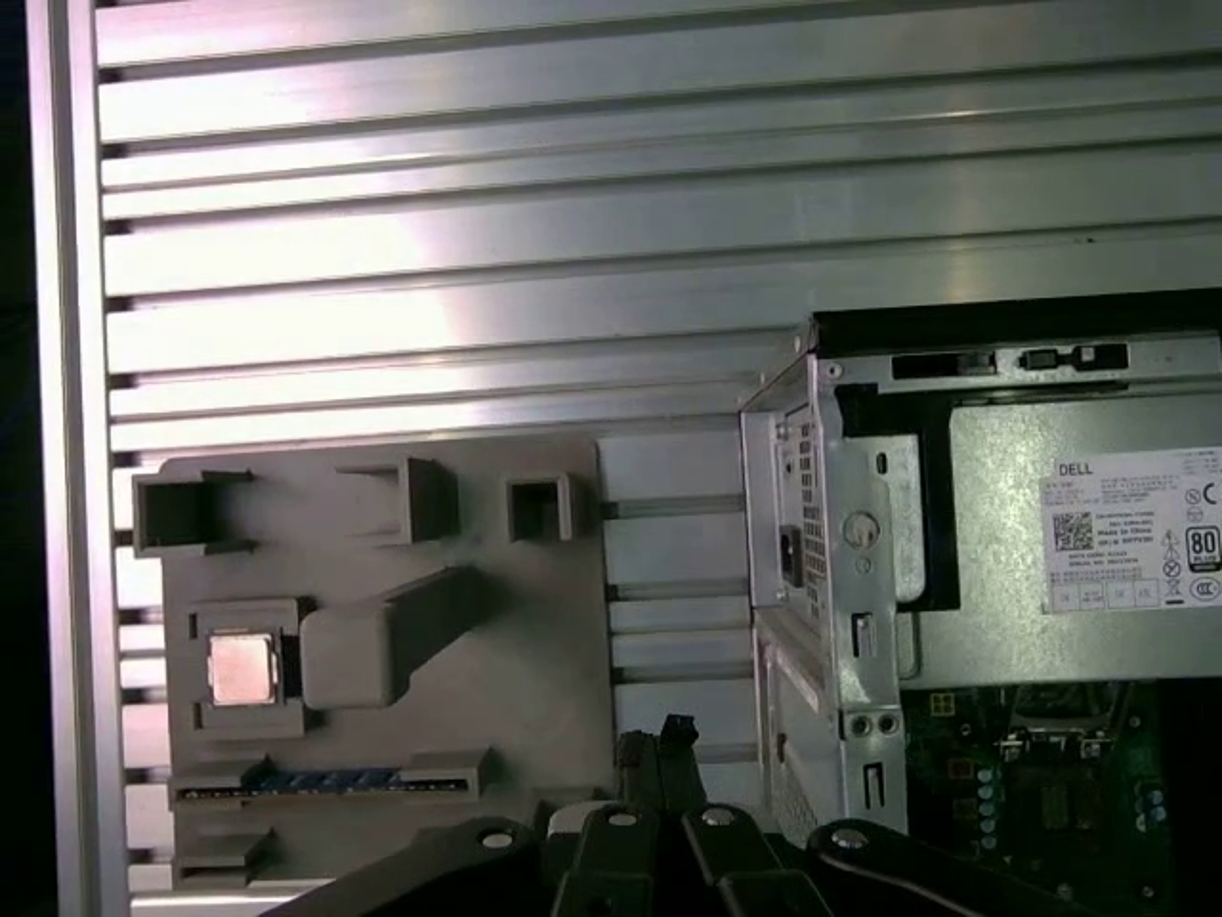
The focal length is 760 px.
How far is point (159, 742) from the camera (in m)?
0.38
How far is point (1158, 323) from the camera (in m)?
0.19
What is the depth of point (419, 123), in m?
0.38
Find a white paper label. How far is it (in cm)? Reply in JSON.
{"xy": [1135, 516], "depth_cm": 20.2}
